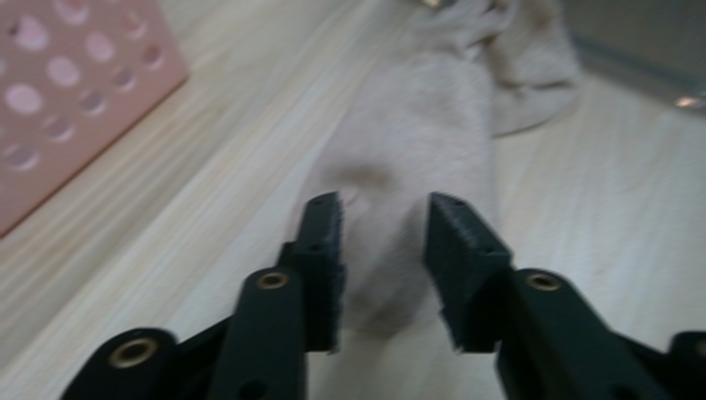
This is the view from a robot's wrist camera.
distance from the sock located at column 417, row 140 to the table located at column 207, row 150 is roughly 9.1 centimeters
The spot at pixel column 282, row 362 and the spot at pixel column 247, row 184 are 10.6 centimeters apart.
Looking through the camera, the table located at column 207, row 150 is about 15.4 centimeters away.
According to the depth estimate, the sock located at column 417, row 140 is 11.9 centimeters from the camera.
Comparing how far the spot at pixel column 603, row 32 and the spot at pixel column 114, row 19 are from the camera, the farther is the spot at pixel column 603, row 32.
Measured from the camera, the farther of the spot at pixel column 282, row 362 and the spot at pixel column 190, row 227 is the spot at pixel column 190, row 227.
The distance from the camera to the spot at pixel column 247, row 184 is 14.7 centimeters.
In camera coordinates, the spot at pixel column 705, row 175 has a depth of 14.5 centimeters.
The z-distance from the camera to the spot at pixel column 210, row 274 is 13.0 centimeters.
